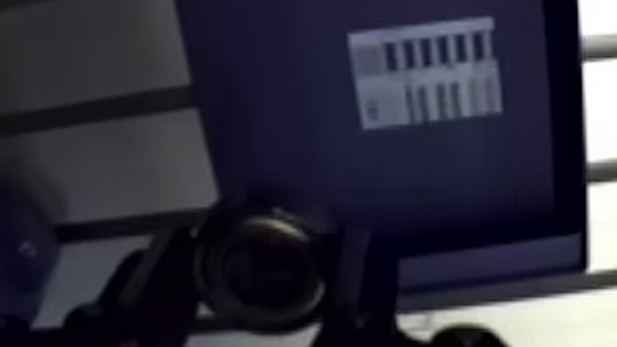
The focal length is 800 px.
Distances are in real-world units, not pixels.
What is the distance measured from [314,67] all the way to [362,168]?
4.2 centimetres

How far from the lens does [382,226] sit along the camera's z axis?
0.298 m

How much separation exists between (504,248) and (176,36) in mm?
140

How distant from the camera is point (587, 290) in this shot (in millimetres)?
314

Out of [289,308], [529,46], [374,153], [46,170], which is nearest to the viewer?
[289,308]

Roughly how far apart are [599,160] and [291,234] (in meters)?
0.161

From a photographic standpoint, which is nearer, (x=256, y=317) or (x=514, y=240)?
(x=256, y=317)

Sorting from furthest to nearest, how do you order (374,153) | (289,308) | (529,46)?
1. (374,153)
2. (529,46)
3. (289,308)

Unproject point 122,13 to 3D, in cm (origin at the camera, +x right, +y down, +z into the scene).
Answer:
(-6.8, -5.8, 27.9)

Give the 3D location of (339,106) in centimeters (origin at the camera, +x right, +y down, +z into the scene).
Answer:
(1.1, -2.4, 28.0)

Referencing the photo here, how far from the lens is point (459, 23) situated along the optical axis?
264 mm

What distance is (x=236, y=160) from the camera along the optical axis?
29.1cm

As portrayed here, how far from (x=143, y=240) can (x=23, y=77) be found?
0.265 feet

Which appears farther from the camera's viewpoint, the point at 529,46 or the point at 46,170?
the point at 46,170

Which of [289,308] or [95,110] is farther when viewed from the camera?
[95,110]

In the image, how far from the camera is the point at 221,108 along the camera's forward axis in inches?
11.17

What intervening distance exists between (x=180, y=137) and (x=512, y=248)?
12.9 cm

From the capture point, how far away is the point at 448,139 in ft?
0.925

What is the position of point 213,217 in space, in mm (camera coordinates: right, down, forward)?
(-21, 10, 177)

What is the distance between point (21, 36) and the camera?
28.5 cm

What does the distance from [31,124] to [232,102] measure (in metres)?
0.088

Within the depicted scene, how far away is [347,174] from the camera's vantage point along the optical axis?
0.291 m

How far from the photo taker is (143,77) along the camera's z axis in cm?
28.8
